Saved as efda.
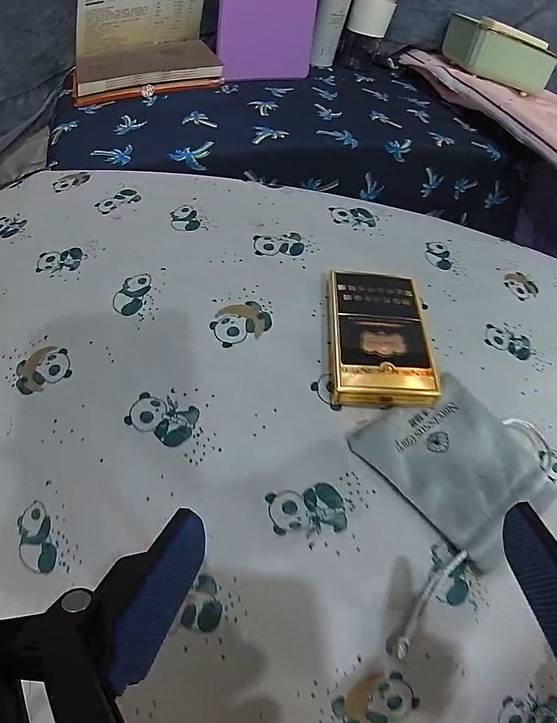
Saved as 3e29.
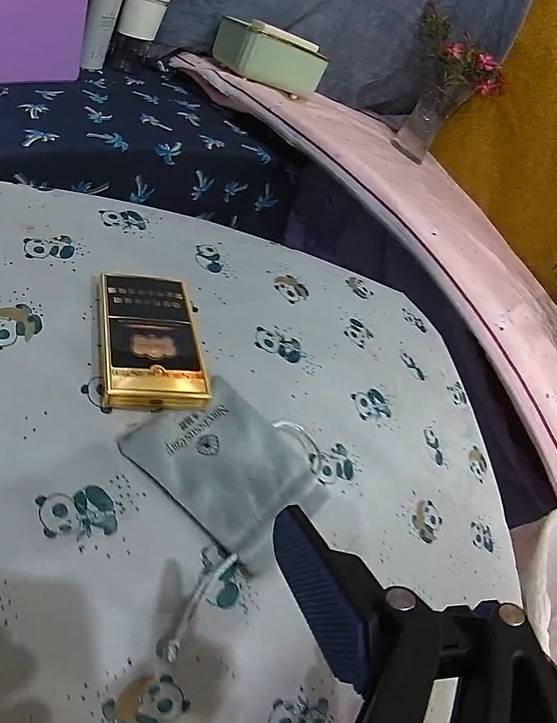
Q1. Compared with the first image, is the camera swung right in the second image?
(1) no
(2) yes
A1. (2)

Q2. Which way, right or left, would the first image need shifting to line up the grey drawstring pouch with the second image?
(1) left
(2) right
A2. (1)

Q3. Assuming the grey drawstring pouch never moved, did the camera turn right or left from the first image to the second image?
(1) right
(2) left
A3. (1)

